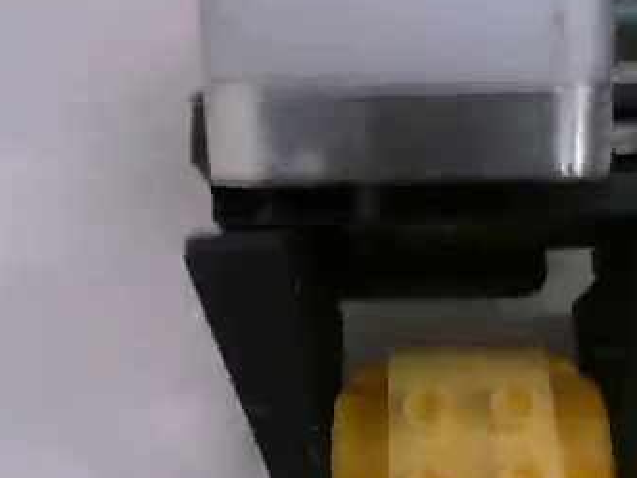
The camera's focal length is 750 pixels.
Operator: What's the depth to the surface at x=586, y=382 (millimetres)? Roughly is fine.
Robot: 146 millimeters.
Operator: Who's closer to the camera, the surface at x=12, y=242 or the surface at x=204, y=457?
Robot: The surface at x=204, y=457.
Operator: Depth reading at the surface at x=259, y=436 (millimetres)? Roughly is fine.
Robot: 138 millimeters.
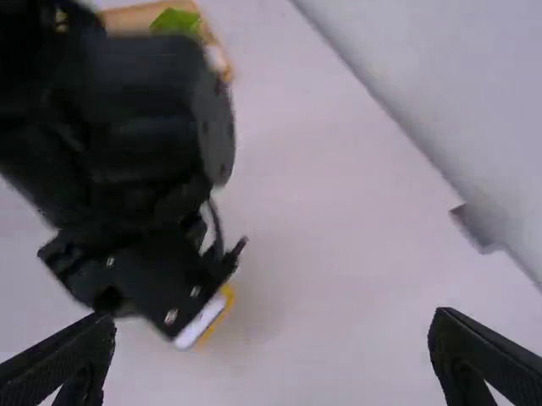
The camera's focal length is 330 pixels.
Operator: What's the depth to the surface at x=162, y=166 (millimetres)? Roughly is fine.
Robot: 139 millimeters.
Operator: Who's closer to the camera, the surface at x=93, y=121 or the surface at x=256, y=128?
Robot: The surface at x=93, y=121.
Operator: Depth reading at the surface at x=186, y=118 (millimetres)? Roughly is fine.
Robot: 128 millimeters.
